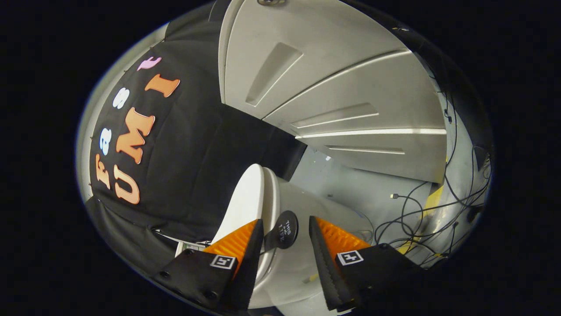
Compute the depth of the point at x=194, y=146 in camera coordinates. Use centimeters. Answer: 82.6 centimeters, roughly.
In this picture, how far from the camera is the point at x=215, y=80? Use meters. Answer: Roughly 0.792 meters from the viewpoint.
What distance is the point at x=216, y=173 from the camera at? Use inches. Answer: Around 37.0 inches.
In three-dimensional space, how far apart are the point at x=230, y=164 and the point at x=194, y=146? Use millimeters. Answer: approx 309 millimeters
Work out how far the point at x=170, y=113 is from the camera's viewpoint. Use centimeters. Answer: I'd estimate 68.1 centimeters.
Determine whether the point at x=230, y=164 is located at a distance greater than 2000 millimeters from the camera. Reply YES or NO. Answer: NO
